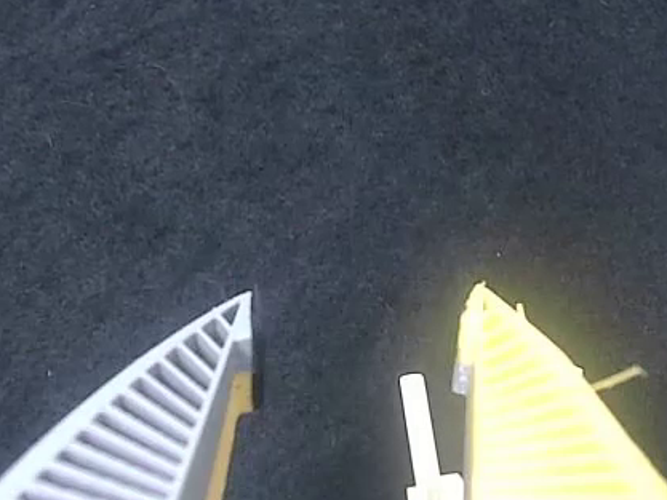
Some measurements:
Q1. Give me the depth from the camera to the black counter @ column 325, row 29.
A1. 8.4 inches

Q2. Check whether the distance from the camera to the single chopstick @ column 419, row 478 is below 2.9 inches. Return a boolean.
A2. False

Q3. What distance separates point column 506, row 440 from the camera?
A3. 3.8 inches

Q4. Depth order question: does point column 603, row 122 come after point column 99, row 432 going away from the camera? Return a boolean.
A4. True

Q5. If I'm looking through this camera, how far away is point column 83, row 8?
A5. 8.2 inches

